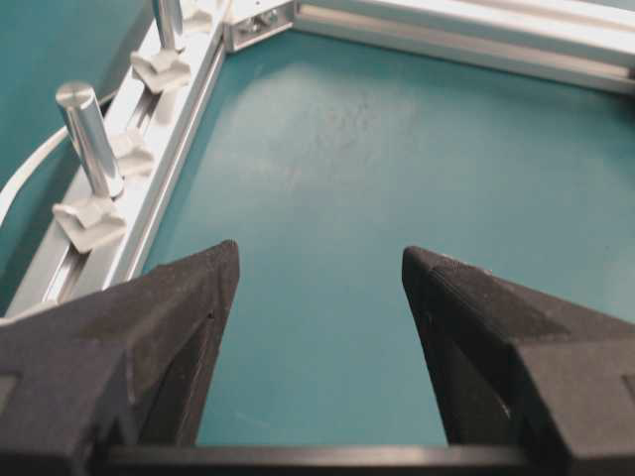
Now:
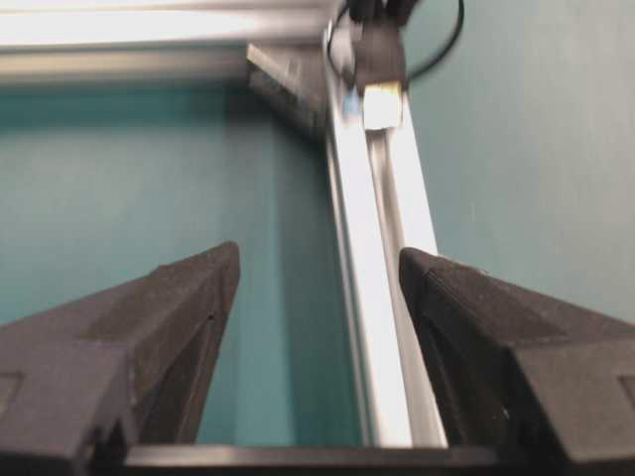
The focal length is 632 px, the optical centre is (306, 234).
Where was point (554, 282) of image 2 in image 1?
out of view
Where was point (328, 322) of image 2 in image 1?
out of view
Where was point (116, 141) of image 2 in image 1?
[528, 111]
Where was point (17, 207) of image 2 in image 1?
[454, 139]
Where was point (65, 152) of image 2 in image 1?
[490, 109]
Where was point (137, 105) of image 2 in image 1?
[543, 89]
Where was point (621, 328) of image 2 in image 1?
on the gripper
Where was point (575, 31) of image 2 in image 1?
out of view
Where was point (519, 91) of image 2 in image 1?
out of view
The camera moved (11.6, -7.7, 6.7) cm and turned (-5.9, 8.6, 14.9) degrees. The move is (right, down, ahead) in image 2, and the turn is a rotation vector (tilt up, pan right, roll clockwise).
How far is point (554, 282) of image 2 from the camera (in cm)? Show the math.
In image 1: out of view, so can't triangulate
Estimated depth ≈ 23.9 cm
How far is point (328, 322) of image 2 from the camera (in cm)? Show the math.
In image 1: out of view, so can't triangulate
Estimated depth ≈ 22.4 cm
